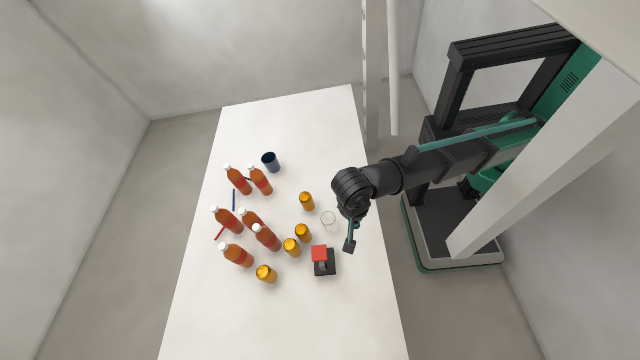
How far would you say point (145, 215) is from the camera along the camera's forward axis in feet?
7.397

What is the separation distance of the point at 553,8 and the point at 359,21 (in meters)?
2.623

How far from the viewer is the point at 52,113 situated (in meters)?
2.035

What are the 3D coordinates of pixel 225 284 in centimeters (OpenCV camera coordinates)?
(-42.3, 46.8, 105.3)

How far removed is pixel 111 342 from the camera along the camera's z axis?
5.533 feet

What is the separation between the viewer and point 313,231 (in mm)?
1119

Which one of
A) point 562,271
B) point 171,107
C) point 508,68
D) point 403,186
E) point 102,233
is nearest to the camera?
point 403,186

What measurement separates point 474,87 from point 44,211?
3375 millimetres

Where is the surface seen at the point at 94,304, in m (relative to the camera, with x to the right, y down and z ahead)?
(-1.784, 0.985, 1.861)

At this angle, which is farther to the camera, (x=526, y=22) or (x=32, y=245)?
(x=32, y=245)

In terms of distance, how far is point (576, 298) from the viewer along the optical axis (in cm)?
103.7

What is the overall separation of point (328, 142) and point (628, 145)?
1.158 metres

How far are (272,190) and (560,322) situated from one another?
156.4cm

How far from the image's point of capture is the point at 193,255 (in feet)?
3.792

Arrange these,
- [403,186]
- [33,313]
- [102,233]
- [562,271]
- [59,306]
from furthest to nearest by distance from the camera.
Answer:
[102,233] > [59,306] > [33,313] > [562,271] > [403,186]

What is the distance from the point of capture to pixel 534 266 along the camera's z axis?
1.257m

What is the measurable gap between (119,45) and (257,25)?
4.535ft

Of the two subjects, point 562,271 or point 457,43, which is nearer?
point 457,43

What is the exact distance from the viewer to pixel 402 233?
1.759 metres

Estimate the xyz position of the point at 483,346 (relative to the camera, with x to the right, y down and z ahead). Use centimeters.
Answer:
(93.2, 95.0, 134.1)

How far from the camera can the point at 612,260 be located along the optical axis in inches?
34.23

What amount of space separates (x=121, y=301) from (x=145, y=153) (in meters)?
1.629
